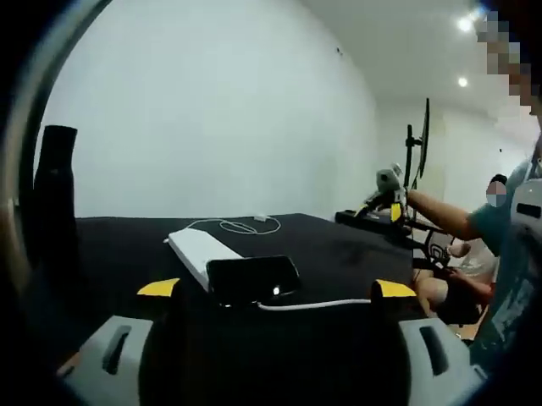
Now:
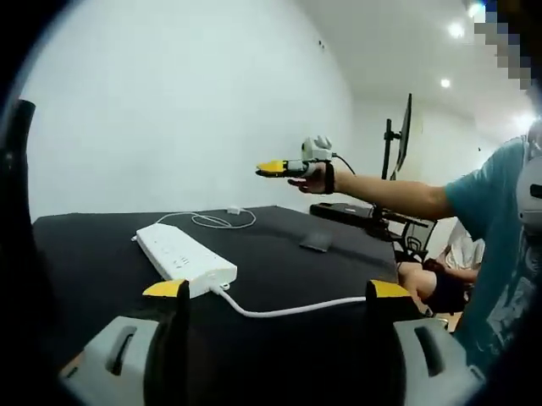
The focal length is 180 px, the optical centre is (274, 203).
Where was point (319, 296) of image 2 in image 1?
[331, 296]
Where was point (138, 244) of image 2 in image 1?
[170, 246]
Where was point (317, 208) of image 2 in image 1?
[342, 215]
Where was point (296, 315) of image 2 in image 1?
[308, 310]
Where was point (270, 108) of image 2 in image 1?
[293, 118]
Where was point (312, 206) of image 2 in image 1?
[337, 214]
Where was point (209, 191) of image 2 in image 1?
[236, 199]
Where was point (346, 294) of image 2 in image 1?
[354, 296]
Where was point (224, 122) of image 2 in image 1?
[249, 133]
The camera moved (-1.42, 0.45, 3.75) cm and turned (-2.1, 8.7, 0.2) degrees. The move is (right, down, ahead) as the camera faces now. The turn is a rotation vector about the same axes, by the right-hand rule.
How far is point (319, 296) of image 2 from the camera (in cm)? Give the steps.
Same point in image 1: (331, 296)
Lens distortion: too large to triangulate
Estimated depth ≈ 24.6 cm
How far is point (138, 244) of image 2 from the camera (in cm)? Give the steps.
Same point in image 1: (170, 246)
Lens distortion: too large to triangulate
Estimated depth ≈ 27.7 cm
